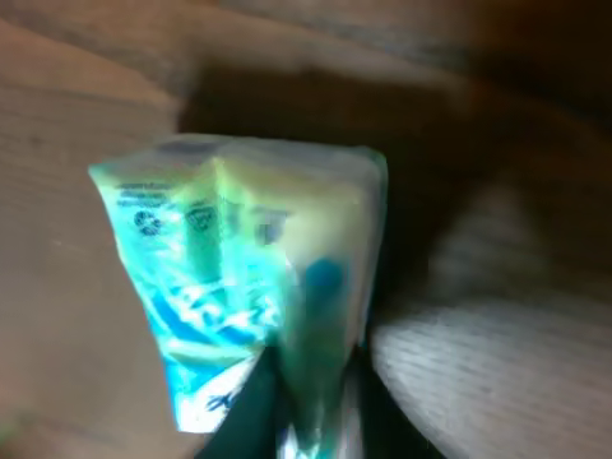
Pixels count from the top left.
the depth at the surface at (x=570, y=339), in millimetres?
About 81 millimetres
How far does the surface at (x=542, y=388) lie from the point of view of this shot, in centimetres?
About 9.0 centimetres
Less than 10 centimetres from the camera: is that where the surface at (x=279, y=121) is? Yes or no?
Yes
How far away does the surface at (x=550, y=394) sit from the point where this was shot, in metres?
About 0.090 metres
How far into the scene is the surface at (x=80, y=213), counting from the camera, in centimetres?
About 12.4 centimetres
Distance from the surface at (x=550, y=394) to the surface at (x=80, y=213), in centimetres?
About 13.3 centimetres
